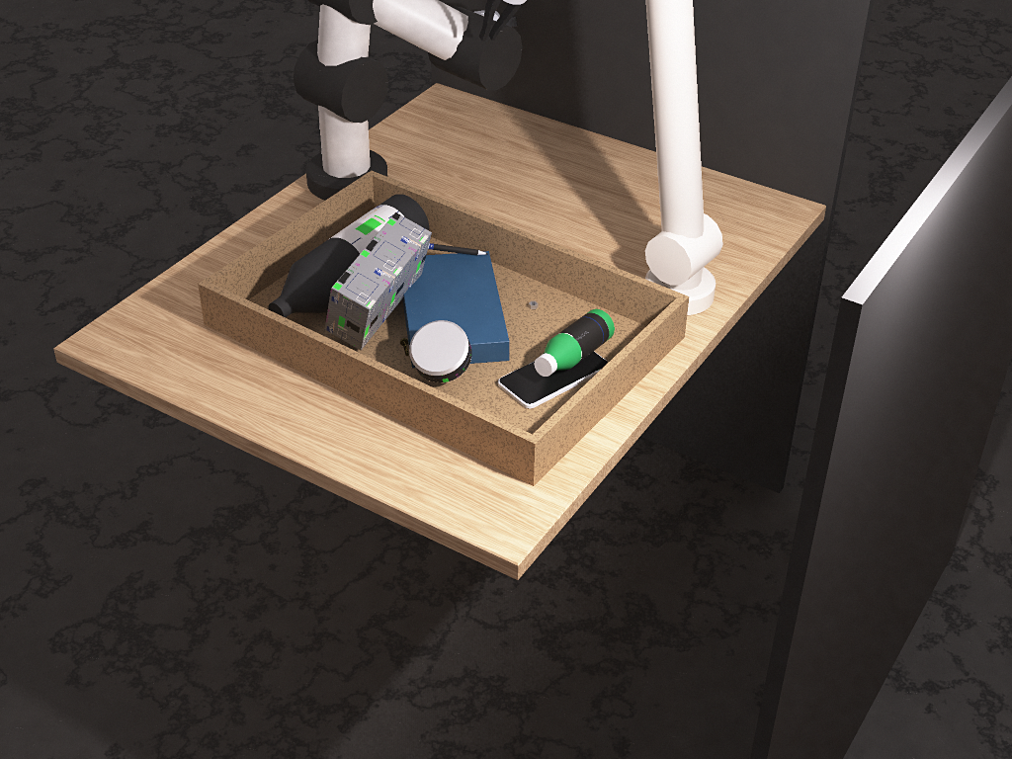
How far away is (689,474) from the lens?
288.2 cm

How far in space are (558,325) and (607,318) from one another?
0.313 ft

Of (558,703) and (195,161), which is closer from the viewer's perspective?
(558,703)

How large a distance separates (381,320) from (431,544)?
0.737 m

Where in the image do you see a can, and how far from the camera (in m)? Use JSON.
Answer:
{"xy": [441, 351], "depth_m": 1.998}

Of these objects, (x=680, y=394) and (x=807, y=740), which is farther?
(x=680, y=394)

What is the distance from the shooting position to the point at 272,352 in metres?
2.076

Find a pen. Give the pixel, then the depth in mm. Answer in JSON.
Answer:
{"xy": [456, 249], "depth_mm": 2219}

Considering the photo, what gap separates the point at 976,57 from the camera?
4343mm

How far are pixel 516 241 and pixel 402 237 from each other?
0.216m

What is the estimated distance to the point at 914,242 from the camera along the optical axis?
137.5cm

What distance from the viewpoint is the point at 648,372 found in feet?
6.781

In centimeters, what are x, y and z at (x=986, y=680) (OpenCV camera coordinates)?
(83.7, 52.4, 248.4)

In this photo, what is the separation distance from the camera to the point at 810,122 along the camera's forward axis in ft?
7.727

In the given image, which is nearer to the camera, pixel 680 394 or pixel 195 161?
pixel 680 394

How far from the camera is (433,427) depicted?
6.368 feet

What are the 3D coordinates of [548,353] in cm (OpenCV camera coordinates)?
(6.0, -3.7, 200.5)

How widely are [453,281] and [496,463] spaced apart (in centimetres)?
38.3

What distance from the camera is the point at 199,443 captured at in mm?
2938
